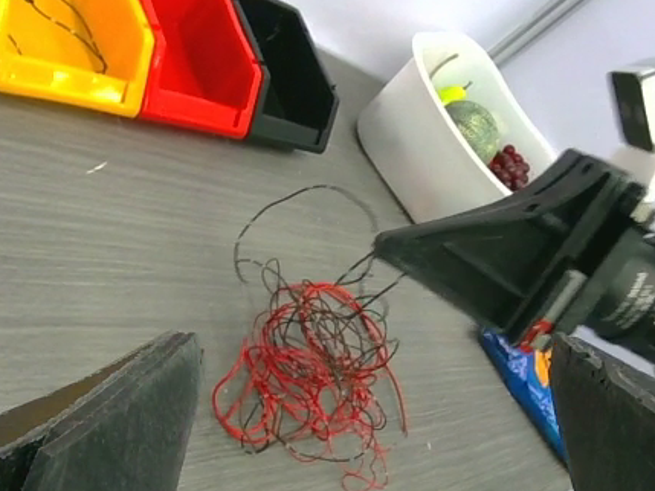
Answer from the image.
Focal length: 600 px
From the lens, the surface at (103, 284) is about 18 inches away.
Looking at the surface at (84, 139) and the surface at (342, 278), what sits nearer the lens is the surface at (84, 139).
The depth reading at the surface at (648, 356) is 12 inches.
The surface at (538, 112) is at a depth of 41 inches.
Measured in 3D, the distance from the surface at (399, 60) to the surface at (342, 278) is 21 inches.
